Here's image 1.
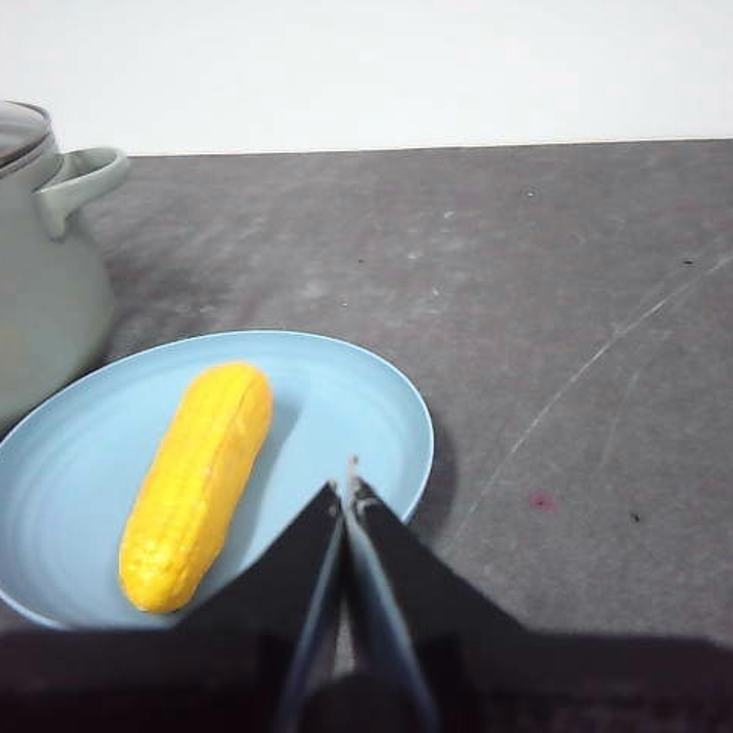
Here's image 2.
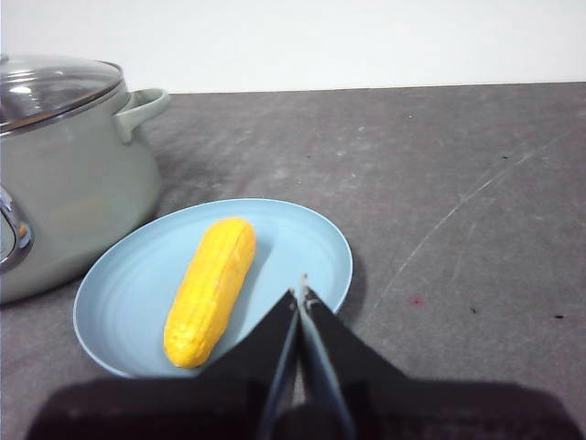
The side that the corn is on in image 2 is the left.
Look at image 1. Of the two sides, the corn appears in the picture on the left.
